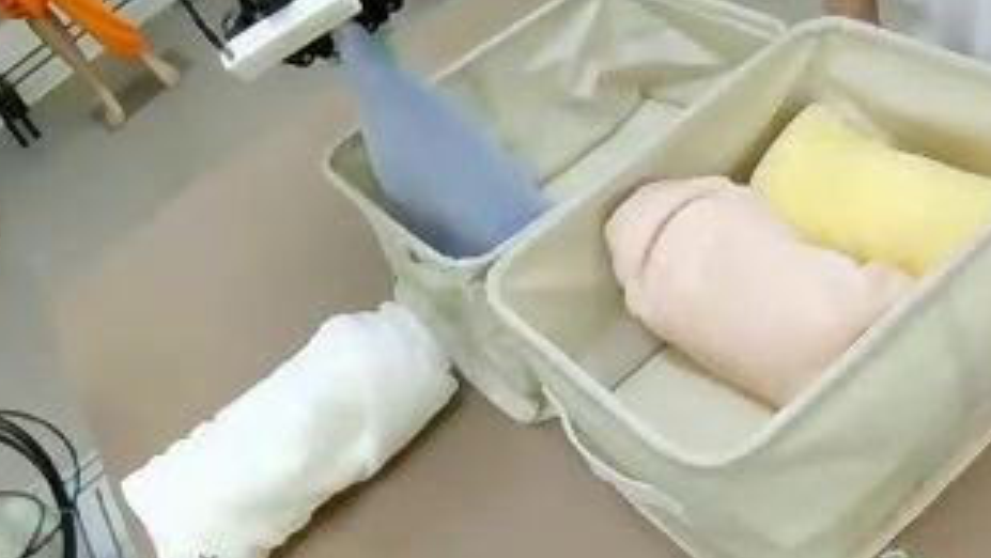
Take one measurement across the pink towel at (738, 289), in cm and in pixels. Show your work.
True size ≈ 9.3 cm
Endpoints: (699, 362), (777, 219)
Apparent size = √((777 − 699)² + (362 − 219)²) = 163 px
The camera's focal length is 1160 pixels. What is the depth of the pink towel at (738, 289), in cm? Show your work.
Depth = focal length × true size / apparent size = 1160 × 9.3 / 163 = 66.2 cm
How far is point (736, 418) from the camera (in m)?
0.670
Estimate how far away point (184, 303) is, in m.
1.014
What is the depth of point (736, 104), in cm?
69.0
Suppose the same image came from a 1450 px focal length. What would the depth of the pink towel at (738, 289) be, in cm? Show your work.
Depth = focal length × true size / apparent size = 1450 × 9.3 / 163 = 82.7 cm
